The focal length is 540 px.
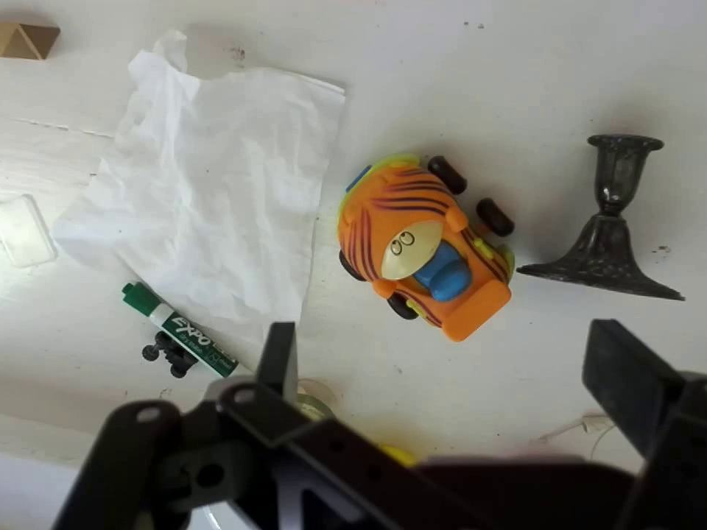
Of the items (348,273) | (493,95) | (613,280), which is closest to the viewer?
(613,280)

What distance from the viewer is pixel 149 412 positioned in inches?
4.15

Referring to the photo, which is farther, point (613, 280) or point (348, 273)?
point (348, 273)

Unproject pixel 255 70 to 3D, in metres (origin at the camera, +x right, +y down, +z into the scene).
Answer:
(-0.064, -0.127, 0.352)

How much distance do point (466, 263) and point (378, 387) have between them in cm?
14.6

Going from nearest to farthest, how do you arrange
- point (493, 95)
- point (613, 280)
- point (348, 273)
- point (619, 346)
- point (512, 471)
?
point (512, 471), point (619, 346), point (613, 280), point (493, 95), point (348, 273)

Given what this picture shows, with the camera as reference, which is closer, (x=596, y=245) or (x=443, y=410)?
(x=596, y=245)

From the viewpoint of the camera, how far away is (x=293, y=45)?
1.145 feet

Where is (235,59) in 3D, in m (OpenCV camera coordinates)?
(-0.078, -0.135, 0.354)

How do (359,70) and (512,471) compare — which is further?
(359,70)

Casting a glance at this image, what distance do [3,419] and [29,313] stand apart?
0.361ft

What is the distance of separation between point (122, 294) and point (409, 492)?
0.380m

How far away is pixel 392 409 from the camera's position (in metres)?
0.439

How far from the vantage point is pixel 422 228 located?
1.053 ft

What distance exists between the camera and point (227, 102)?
1.167ft

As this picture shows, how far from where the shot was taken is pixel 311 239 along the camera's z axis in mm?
393

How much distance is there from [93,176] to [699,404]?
391mm

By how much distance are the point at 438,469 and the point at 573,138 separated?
12.10 inches

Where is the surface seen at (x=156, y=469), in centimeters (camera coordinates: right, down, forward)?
(-3.5, 3.6, 9.4)

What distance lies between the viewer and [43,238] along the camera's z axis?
0.418 m

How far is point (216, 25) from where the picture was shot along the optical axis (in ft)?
1.147

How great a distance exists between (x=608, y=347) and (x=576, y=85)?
0.244 metres

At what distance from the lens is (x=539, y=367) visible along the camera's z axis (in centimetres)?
41.1
